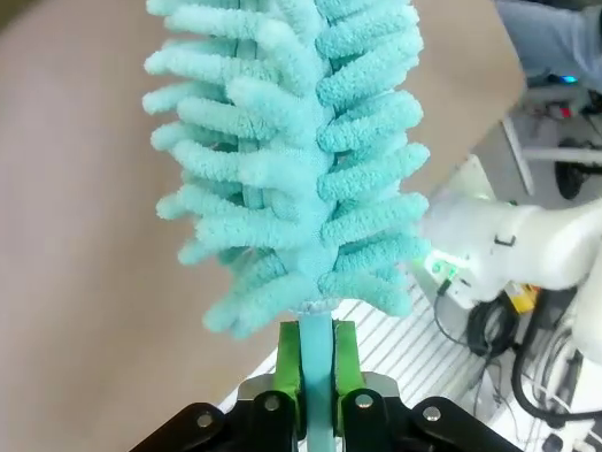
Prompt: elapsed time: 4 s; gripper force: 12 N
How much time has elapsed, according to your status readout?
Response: 4 s

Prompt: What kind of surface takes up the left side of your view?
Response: A plain, light brown surface.

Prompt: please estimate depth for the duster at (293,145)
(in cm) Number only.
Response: 10.3

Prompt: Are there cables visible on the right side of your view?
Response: Yes, several black cables.

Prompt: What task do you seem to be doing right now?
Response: I seem to be holding up a fluffy duster, perhaps to dust something.

